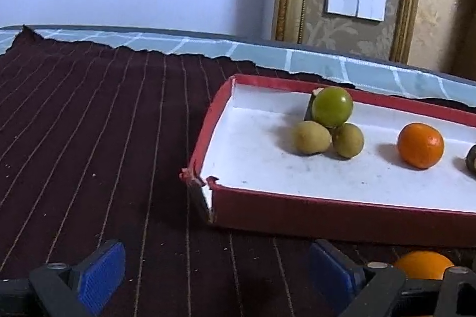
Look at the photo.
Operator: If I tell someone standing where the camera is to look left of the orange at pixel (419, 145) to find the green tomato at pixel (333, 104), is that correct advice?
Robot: yes
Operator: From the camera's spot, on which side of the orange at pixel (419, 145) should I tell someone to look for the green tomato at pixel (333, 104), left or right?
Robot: left
